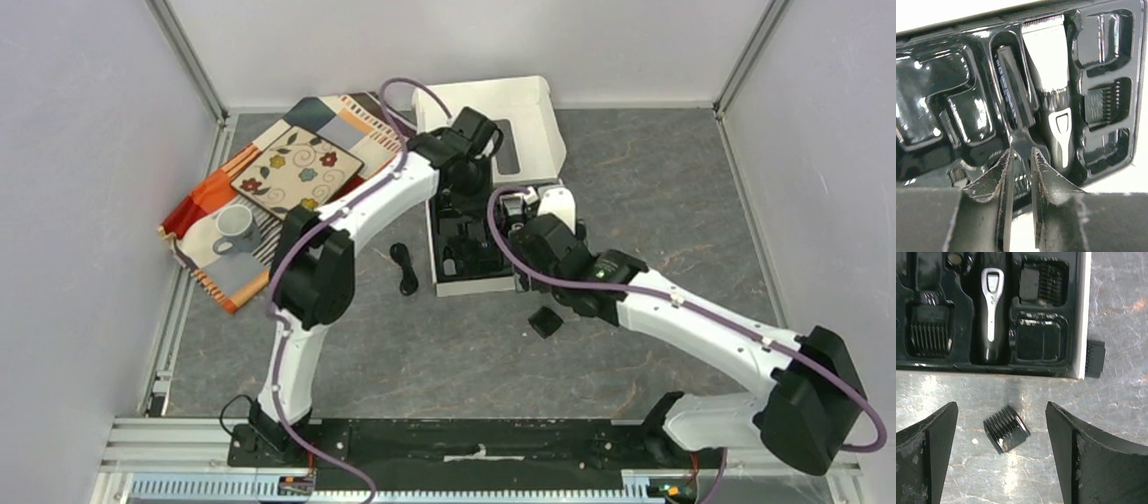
the table at (1136, 330) distance from viewpoint = 29.5 cm
estimated depth of the tray at (963, 364) = 21.3 cm
the point at (1096, 485)/the point at (929, 314) closer to camera = The point at (1096, 485)
depth reading for the point at (971, 449) = 27.0 cm
depth order the point at (1101, 425) vs the point at (1070, 490) - farther = The point at (1101, 425)
range the point at (1096, 485) to the tray at (963, 364) = 17.2 cm
the point at (1028, 416) depth from viewpoint = 27.9 cm
